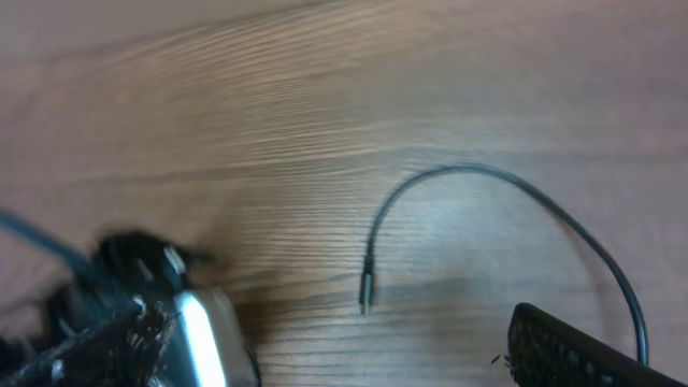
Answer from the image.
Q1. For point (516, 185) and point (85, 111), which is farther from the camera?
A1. Point (85, 111).

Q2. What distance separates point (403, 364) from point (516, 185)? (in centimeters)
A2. Around 15.7 cm.

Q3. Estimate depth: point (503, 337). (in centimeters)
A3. Around 24.1 cm.

